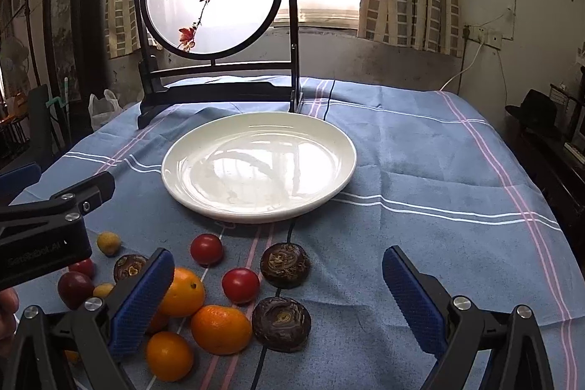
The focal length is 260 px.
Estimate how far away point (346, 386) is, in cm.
13.1
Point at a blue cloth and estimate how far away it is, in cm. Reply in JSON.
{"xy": [436, 184], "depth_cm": 31.1}
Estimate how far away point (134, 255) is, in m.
0.213
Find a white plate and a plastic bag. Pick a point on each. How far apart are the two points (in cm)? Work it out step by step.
White plate: at (253, 168), depth: about 34.9 cm
Plastic bag: at (104, 109), depth: about 109.8 cm
Gap across the image: about 94.9 cm
Depth gap = 109.8 - 34.9 = 74.9 cm
Distance = sqrt(gap across the image^2 + depth gap^2) = sqrt(94.9^2 + 74.9^2) = 120.9 cm
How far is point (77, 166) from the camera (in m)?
0.381
